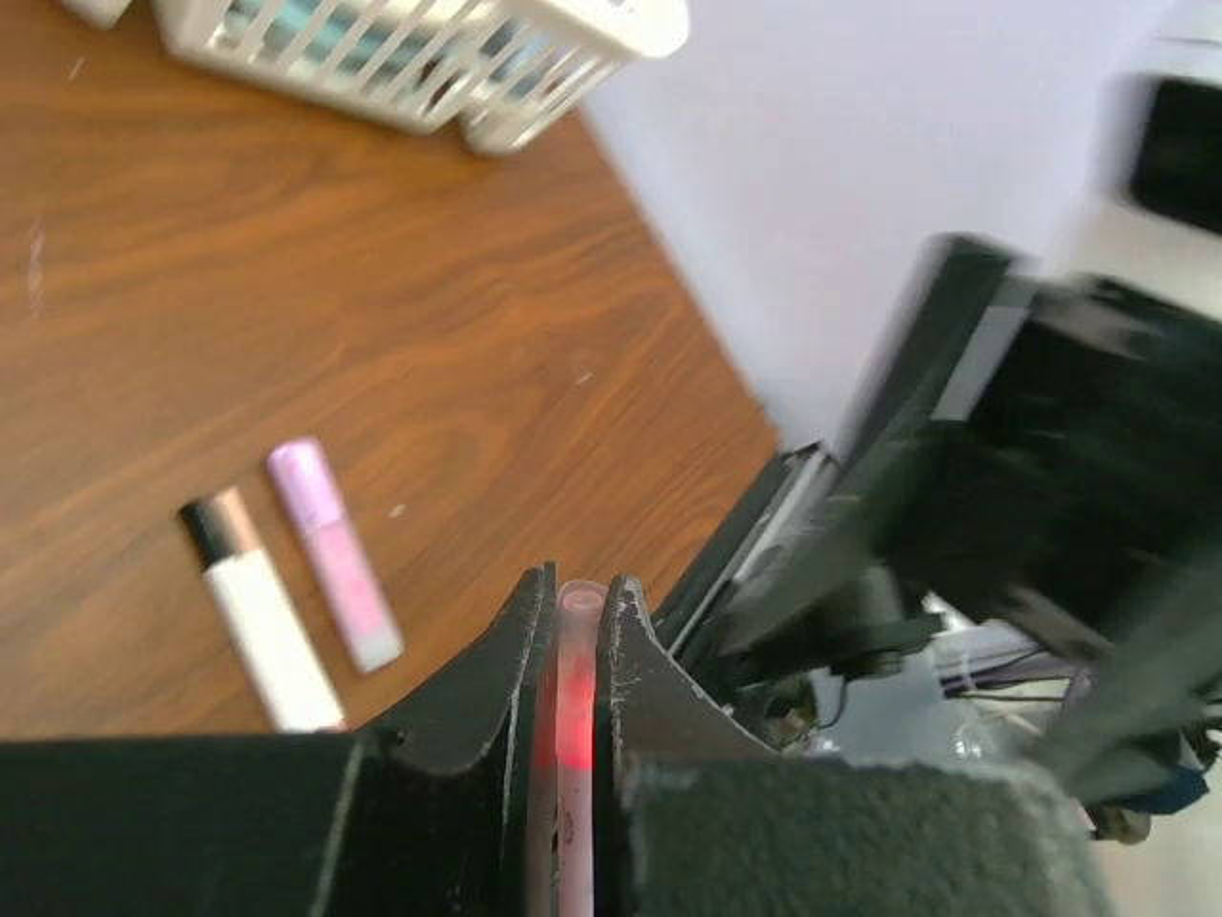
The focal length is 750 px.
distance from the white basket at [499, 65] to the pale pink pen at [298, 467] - 29.8 centimetres
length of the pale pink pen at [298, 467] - 11.6 centimetres
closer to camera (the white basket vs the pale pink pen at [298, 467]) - the pale pink pen
